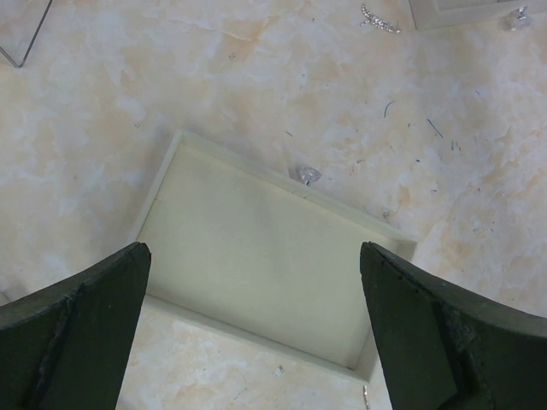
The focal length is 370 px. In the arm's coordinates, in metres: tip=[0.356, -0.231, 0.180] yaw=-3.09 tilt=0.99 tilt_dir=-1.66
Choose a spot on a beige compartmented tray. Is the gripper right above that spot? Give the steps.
Beige compartmented tray: at (253, 241)
Spot straight below the gripper: (213, 248)
Gap right in the image ≈ 0.033 m
Gap up in the image ≈ 0.006 m
Image right, in the arm's axes = (cos(yaw), sin(yaw)) = (cos(-3.09), sin(-3.09)) = (-0.999, -0.052)
Image up, in the arm's axes = (-sin(yaw), cos(yaw)) = (0.052, -0.999)
Move = gap right · image right + gap up · image up = 0.033 · (-0.999, -0.052) + 0.006 · (0.052, -0.999) = (-0.033, -0.008) m
Goal = tip + move = (0.356, -0.231) + (-0.033, -0.008) = (0.323, -0.239) m
Length of the move = √((-0.033)² + (-0.008)²) = 0.034 m
Lined up (within 0.02 m)? 0.034 ≥ 0.02, so no
